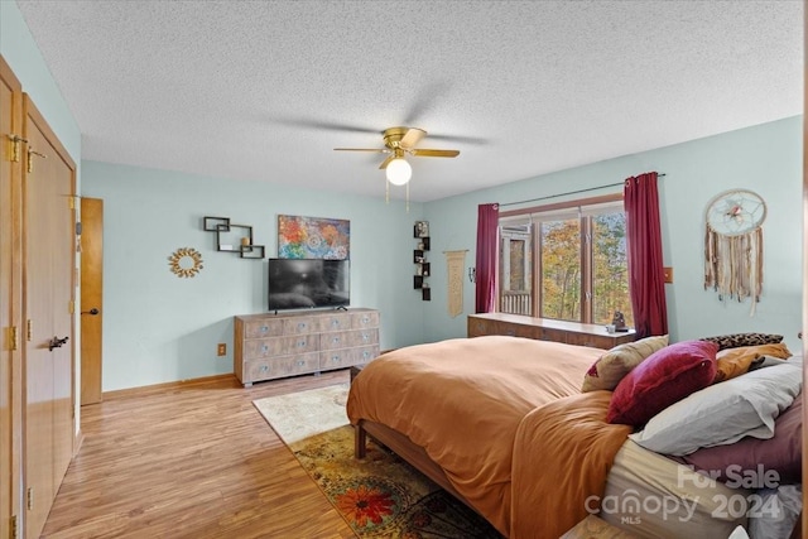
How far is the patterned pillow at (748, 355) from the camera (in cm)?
165.5
